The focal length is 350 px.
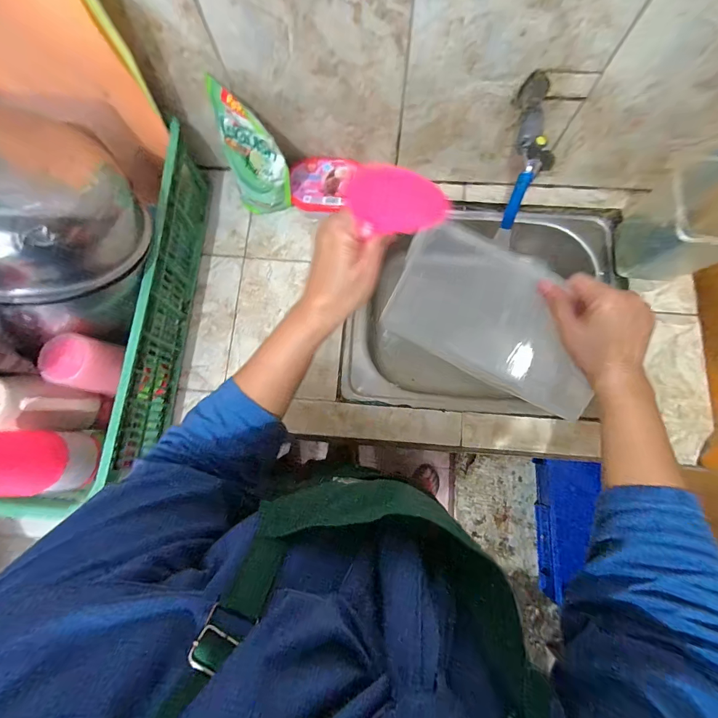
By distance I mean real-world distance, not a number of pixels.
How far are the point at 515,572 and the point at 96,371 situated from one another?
1289 millimetres

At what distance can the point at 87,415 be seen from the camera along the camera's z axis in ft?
1.600

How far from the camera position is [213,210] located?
646 mm

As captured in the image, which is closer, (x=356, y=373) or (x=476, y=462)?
(x=356, y=373)

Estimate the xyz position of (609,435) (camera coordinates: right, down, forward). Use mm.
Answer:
(244, 74, 336)

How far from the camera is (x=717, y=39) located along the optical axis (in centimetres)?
39.7

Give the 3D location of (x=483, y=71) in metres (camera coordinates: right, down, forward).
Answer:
(0.162, -0.373, 0.449)

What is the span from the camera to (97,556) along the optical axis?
0.646 ft

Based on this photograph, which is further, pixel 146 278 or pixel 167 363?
pixel 167 363

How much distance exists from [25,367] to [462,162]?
69.2cm

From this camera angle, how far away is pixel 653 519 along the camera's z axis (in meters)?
0.295

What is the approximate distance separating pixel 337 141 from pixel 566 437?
2.022ft

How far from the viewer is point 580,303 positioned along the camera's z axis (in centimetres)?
36.9

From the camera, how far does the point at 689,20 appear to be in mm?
381

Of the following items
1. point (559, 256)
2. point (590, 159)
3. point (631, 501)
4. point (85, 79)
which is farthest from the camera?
point (559, 256)

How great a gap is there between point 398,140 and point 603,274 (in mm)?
441

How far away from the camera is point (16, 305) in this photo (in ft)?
1.285

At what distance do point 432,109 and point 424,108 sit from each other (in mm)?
12

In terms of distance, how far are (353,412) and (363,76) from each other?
48.6cm

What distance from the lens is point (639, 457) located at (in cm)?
32.0

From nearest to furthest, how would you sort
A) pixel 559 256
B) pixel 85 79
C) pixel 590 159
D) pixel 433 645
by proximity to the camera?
pixel 433 645 < pixel 85 79 < pixel 590 159 < pixel 559 256

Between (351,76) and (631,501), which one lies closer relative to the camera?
(631,501)

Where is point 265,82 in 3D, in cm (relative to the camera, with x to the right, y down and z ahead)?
(-13.1, -38.7, 48.2)
